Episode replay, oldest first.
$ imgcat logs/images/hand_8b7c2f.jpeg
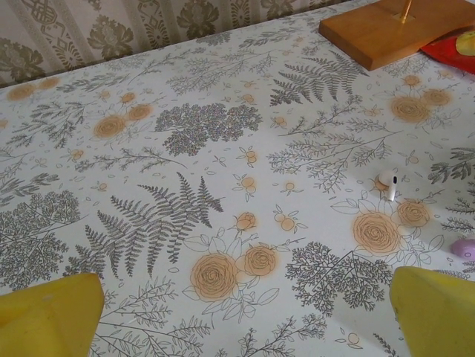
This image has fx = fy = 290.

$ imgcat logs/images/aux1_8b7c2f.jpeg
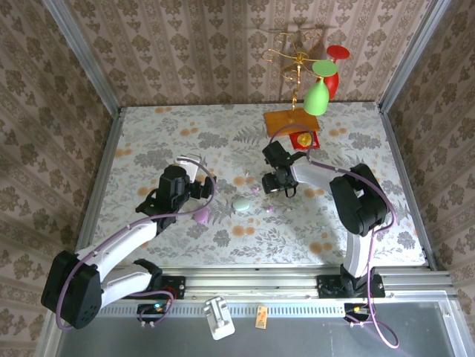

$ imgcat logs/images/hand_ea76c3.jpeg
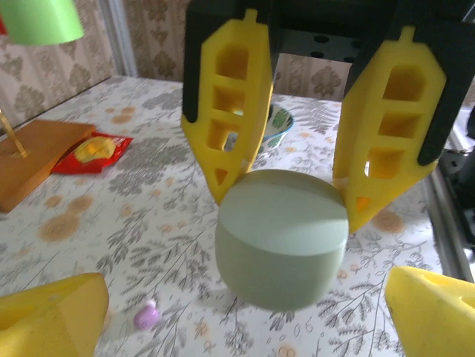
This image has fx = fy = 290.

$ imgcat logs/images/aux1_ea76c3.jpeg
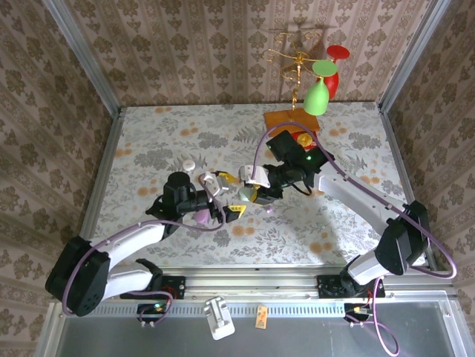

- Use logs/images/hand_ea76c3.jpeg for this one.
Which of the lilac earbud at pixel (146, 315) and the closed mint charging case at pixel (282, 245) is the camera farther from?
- The lilac earbud
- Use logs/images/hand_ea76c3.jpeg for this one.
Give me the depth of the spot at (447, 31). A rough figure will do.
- Approx. 3 in
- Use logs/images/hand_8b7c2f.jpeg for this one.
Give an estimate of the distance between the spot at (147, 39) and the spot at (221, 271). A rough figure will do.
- Approx. 16 in
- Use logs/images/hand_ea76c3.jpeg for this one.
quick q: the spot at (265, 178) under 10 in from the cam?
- Yes
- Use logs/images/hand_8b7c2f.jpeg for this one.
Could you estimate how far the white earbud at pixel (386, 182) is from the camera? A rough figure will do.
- Approx. 11 in
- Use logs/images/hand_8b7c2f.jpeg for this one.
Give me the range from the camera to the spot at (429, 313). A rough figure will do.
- Approx. 3 in
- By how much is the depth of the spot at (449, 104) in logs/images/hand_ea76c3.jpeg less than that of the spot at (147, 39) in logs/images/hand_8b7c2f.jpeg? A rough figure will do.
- 15 in
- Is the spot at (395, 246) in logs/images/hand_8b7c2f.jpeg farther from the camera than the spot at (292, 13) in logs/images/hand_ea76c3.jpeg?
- Yes
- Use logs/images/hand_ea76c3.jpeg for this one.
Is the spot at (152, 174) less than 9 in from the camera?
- No
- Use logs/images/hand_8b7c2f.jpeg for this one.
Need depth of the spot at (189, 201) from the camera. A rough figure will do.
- Approx. 12 in
